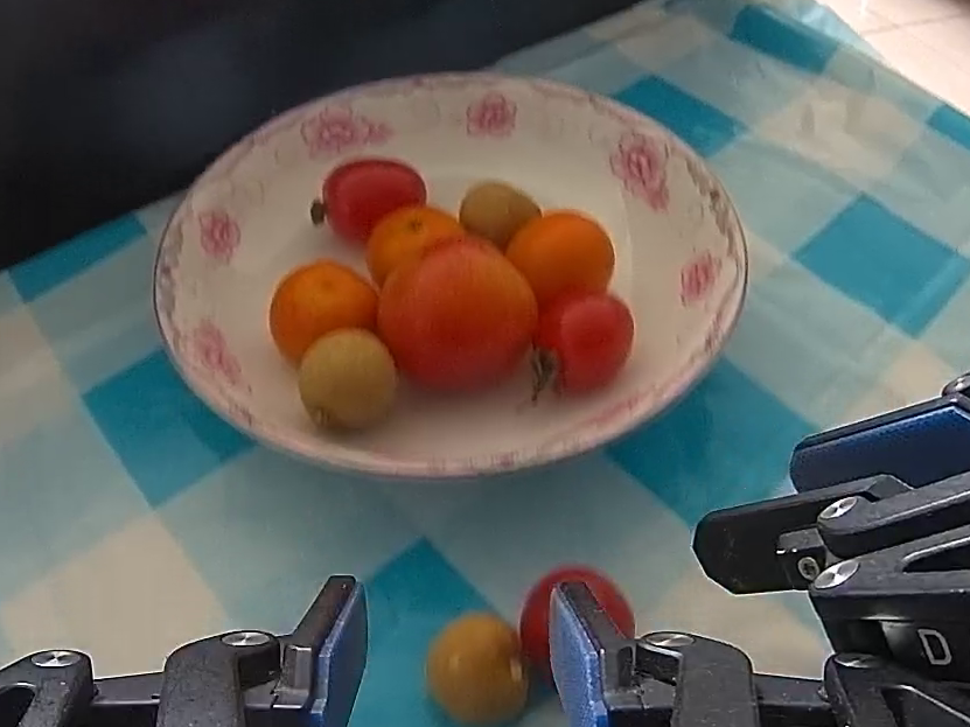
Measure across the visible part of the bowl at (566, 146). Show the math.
Physical span ≈ 17.9 cm
Edge pixels: (154, 285), (745, 266)
Span in pixels = √((745 - 154)² + (285 - 266)²) = 591 px
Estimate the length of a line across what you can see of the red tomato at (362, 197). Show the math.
Physical span ≈ 3.3 cm
Edge pixels: (328, 221), (408, 166)
Span in pixels = √((408 - 328)² + (221 - 166)²) = 97 px
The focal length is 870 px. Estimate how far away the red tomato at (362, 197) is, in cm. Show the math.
Depth = focal length × physical span / span in pixels = 870 × 3.3 / 97 = 29.6 cm
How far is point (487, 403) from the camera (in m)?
0.248
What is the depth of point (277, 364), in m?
0.261
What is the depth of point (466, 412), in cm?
24.6
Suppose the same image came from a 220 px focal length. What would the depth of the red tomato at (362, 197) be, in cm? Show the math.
Depth = focal length × physical span / span in pixels = 220 × 3.3 / 97 = 7.5 cm
